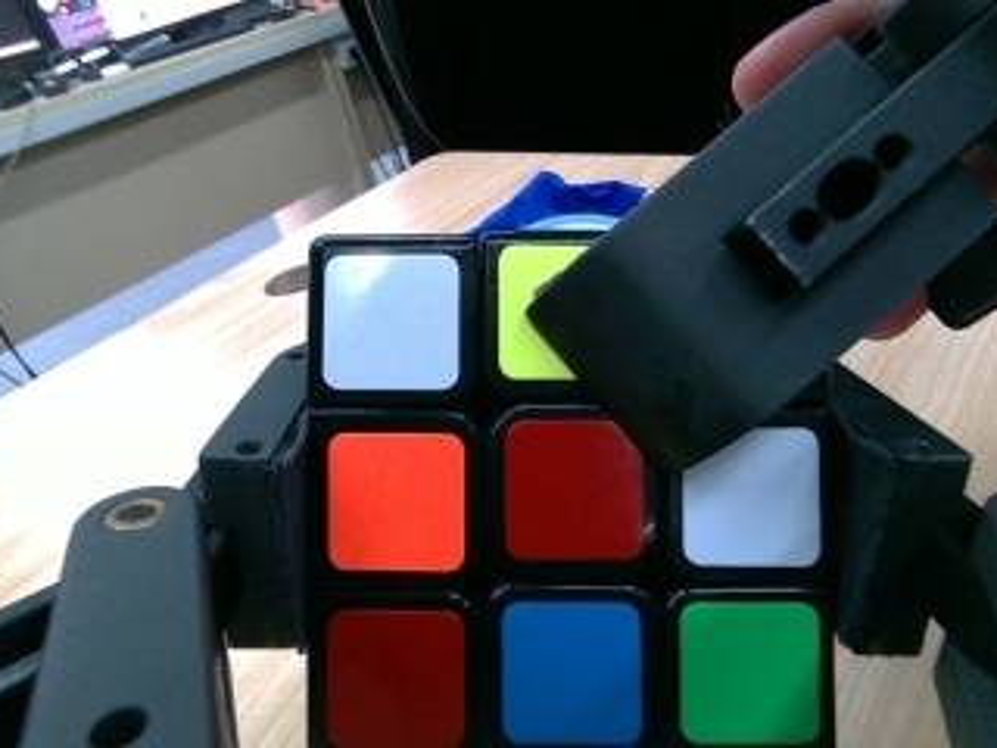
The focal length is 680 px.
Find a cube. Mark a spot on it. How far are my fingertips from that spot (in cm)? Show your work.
Where the fingertips would meet: pixel (536, 385), depth ≈ 11.2 cm
Cube: pixel (571, 515), depth ≈ 8.1 cm
Ahead = object depth − fingertip depth = 8.1 − 11.2 = -3.1 cm
Right of the fingertips ≈ 0.2 cm
Down from the fingertips ≈ 1.5 cm
Total distance = √(ahead² + right² + down²) = √((-3.1)² + 0.2² + 1.5²) = 3.4 cm
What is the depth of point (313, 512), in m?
0.082
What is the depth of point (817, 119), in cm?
7.6
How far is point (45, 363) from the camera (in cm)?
146.5
